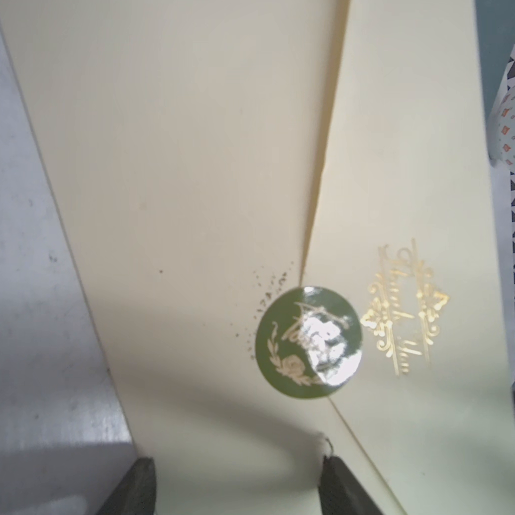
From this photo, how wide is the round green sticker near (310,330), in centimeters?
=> I'd estimate 2.9 centimeters.
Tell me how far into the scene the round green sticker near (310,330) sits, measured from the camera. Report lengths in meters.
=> 0.094 meters or so.
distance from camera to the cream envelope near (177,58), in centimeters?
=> About 8.2 centimeters.
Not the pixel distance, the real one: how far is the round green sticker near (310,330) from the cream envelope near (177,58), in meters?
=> Straight line: 0.075 meters.
